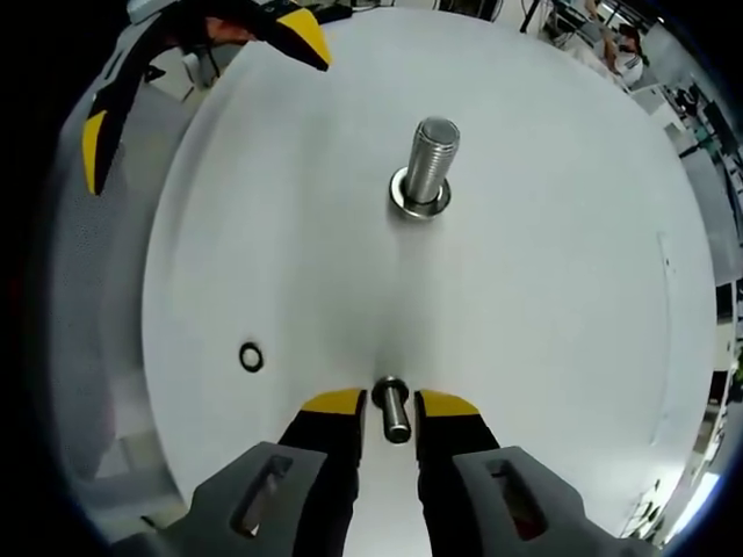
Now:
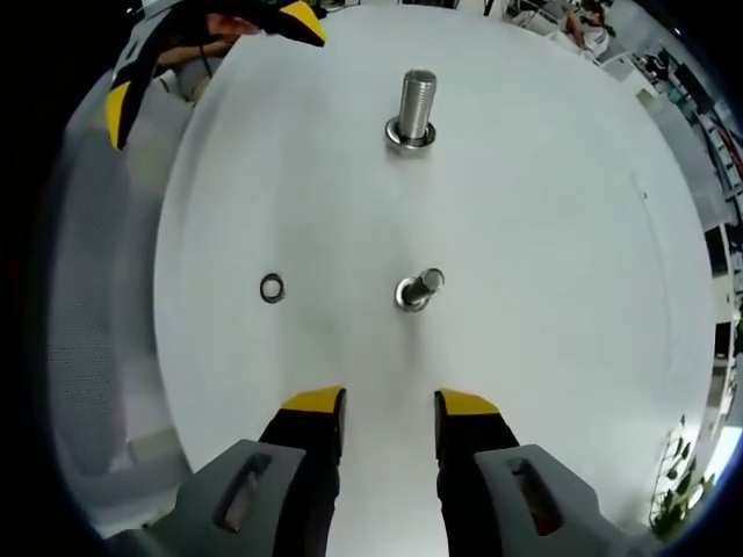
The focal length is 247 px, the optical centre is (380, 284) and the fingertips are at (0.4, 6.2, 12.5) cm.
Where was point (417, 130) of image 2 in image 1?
[427, 195]
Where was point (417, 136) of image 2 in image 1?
[426, 200]
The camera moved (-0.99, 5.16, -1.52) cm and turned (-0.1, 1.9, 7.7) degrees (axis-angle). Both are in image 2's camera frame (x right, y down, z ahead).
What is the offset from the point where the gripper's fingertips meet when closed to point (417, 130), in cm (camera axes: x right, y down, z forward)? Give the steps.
Same point in image 1: (427, 195)
Lens distortion: too large to triangulate
Depth by eye ≈ 13.9 cm
Right of the camera ≈ 2.4 cm
Down from the camera ≈ -10.2 cm
From the fingertips = (right, down, depth) − fingertips = (2.4, -10.2, 13.9) − (0.4, 6.2, 12.5) = (2.0, -16.4, 1.4) cm
Between the fingers? no
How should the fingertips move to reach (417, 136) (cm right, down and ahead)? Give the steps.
Same point in image 1: (426, 200)
Lens distortion: too large to triangulate
Depth by eye ≈ 14.4 cm
Right of the camera ≈ 2.5 cm
Down from the camera ≈ -10.0 cm
From the fingertips = (right, down, depth) − fingertips = (2.5, -10.0, 14.4) − (0.4, 6.2, 12.5) = (2.1, -16.2, 1.9) cm
Between the fingers? no
